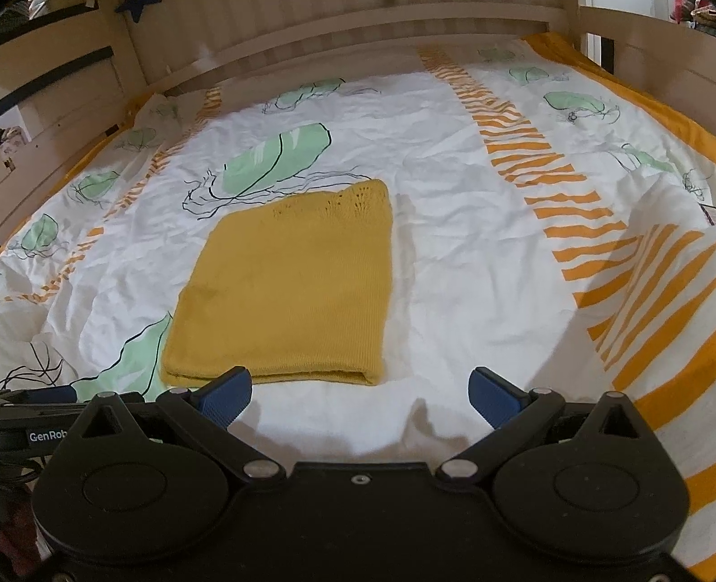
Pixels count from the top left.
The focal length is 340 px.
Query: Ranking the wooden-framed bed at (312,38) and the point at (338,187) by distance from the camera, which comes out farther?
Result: The wooden-framed bed at (312,38).
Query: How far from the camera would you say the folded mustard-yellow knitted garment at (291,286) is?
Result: Approx. 9.9 inches.
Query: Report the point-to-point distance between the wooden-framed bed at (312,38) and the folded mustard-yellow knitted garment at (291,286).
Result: Approx. 47.1 inches.
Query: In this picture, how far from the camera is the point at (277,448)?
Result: Approx. 7.2 inches.
